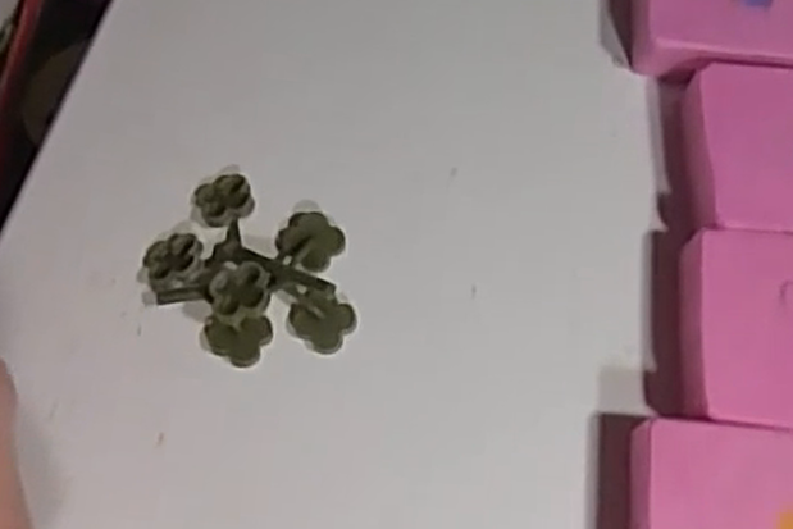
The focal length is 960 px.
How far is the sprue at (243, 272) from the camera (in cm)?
22.4
